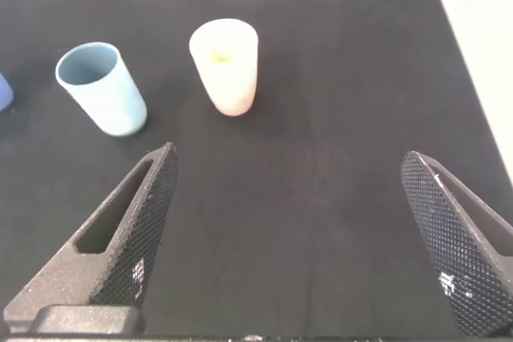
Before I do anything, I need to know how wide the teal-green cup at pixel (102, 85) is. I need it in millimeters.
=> 70 mm.
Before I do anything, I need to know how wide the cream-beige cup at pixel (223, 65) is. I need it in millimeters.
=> 71 mm.
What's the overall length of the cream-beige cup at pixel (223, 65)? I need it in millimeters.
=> 116 mm.
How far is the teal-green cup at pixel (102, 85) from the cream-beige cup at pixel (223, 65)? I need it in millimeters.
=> 136 mm.
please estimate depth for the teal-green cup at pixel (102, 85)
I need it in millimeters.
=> 337 mm.
